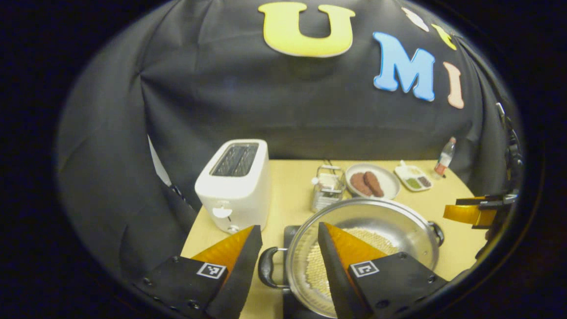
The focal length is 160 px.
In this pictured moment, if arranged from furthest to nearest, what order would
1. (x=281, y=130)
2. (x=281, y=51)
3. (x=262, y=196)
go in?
(x=281, y=130) → (x=281, y=51) → (x=262, y=196)

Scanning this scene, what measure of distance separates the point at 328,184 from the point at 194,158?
58.2 cm

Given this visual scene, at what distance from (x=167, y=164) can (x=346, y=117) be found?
34.19 inches

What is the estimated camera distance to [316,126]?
0.554 m

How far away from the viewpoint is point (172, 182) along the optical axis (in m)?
0.740

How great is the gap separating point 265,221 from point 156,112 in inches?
25.68

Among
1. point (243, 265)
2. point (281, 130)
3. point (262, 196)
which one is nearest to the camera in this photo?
point (243, 265)

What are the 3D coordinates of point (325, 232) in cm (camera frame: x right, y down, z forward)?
(3.7, 7.3, 12.1)

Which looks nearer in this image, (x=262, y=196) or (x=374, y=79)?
(x=262, y=196)

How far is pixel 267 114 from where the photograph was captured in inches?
20.82

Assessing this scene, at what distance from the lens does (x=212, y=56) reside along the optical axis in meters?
0.378

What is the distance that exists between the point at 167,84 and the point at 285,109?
0.488 metres

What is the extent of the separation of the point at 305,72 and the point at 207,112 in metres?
0.383

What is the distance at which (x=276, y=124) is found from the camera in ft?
1.815

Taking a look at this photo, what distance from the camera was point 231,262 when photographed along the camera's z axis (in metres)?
0.077

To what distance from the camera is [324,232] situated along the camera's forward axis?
0.121 m

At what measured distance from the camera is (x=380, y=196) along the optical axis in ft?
1.423

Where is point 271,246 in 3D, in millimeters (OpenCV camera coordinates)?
(-30, 234, 318)

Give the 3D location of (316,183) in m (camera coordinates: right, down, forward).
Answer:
(0.068, 0.056, 0.317)

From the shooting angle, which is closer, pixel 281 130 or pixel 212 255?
pixel 212 255

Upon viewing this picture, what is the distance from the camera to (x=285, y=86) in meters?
0.463

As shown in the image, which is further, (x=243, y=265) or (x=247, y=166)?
(x=247, y=166)

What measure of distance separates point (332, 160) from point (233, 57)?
1.960 feet
